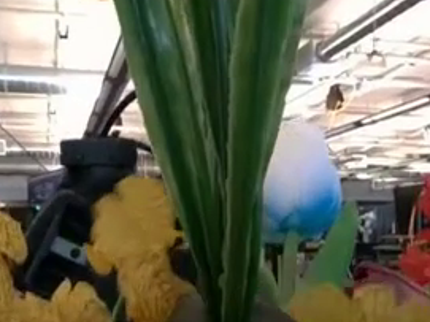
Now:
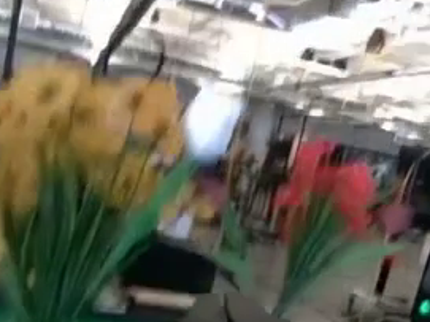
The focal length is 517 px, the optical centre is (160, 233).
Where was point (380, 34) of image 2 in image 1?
[336, 90]
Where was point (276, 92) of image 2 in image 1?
hidden
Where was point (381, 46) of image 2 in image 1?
[341, 101]
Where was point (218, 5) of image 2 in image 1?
hidden
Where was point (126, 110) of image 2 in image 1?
moved
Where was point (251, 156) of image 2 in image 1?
hidden
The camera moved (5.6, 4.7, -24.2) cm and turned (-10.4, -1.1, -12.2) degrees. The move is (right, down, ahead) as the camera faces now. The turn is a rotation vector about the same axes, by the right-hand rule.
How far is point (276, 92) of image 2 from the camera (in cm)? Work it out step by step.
In image 1: hidden, so can't triangulate
Depth by eye ≈ 502.6 cm
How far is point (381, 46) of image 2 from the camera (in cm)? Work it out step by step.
In image 1: (341, 101)
Lens distortion: small
Corrected for the turn = (341, 101) rotated by (10.4, 1.1, 12.2) degrees = (399, 41)
Parallax in x = 399 - 381 = 18 px
Pixels from centre = 399 - 160 = 239 px
Depth = (focal length * move right - pixels from centre * move ahead) / parallax = (517 * 5.6 - 239 * (-24.2)) / 18 = (2895.2 - (-5783.8)) / 18 = 8679 / 18 = 482.2 cm
